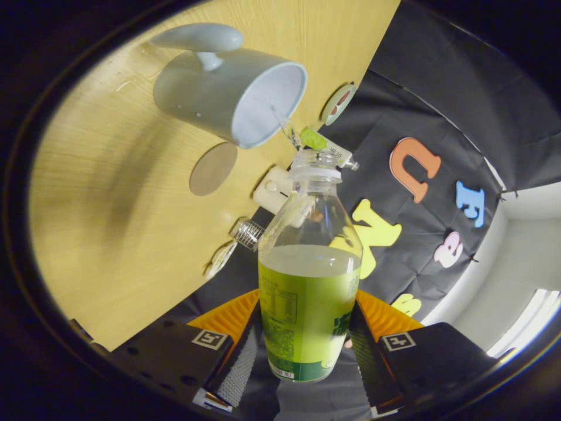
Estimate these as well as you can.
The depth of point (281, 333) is 0.09 m.
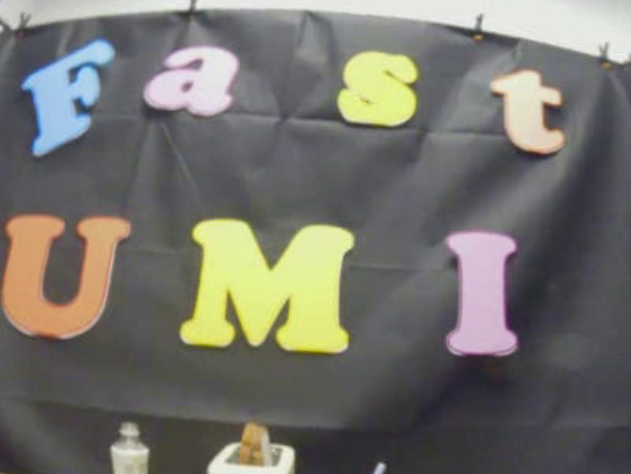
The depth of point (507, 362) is 0.97 m.
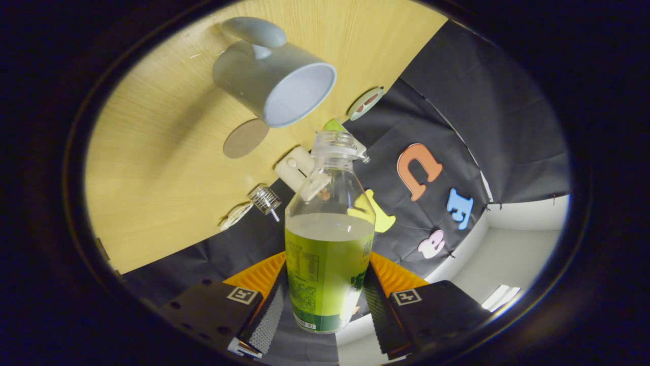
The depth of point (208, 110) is 0.14 m.
